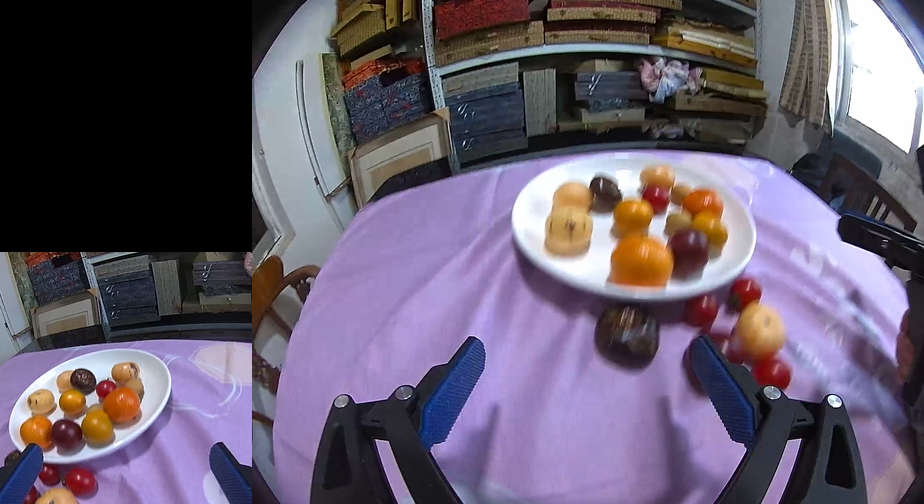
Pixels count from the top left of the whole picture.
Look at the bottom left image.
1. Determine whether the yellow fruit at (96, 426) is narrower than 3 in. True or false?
true
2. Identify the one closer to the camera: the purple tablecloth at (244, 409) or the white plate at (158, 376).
Of the purple tablecloth at (244, 409) and the white plate at (158, 376), the lower depth value goes to the purple tablecloth.
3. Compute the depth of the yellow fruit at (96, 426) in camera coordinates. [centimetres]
In this image, the depth of the yellow fruit at (96, 426) is roughly 22.3 cm.
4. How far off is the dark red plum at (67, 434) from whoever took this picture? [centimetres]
From the lens, the dark red plum at (67, 434) is about 22.6 cm away.
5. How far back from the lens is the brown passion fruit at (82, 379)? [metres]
Along the camera's viewing axis, the brown passion fruit at (82, 379) is 0.324 m out.
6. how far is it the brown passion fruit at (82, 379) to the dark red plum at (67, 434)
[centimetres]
Measured point to point, the brown passion fruit at (82, 379) and the dark red plum at (67, 434) are 11.9 cm apart.
